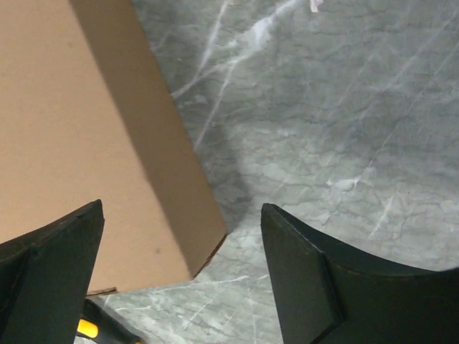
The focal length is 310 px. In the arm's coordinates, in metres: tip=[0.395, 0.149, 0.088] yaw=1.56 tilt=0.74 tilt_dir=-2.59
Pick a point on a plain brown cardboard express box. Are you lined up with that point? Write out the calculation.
Plain brown cardboard express box: pixel (44, 99)
Going straight down, the gripper lands at: (234, 171)
Offset right in the picture: about -0.101 m
Offset up in the picture: about 0.050 m
Picture right, in the arm's axes = (cos(yaw), sin(yaw)) = (cos(1.56), sin(1.56)) = (0.011, 1.000)
Picture up, in the arm's axes = (-sin(yaw), cos(yaw)) = (-1.000, 0.011)
Move = offset right * picture right + offset up * picture up = -0.101 * (0.011, 1.000) + 0.050 * (-1.000, 0.011) = (-0.051, -0.100) m
Target = tip + move = (0.395, 0.149) + (-0.051, -0.100) = (0.344, 0.049) m
Length of the move = sqrt((-0.051)^2 + (-0.100)^2) = 0.112 m
Lined up (within 0.02 m)? 0.112 >= 0.02, so no
